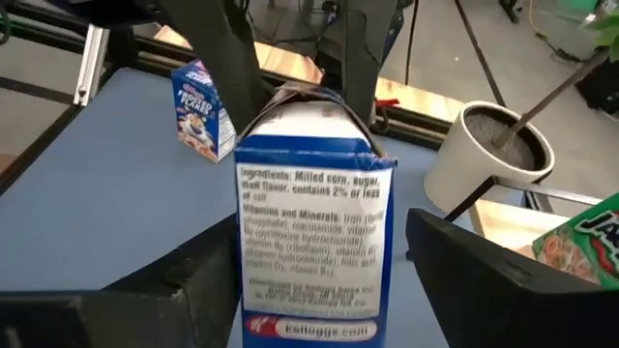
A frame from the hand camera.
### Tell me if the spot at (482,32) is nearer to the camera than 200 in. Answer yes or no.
yes

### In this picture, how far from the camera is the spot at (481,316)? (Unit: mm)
69 mm

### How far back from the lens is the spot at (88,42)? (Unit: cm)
46.4 cm

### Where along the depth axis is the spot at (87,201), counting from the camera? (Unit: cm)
37.9 cm

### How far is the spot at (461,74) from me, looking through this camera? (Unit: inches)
101.4 in

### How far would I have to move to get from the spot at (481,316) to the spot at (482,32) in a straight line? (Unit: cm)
395.9 cm

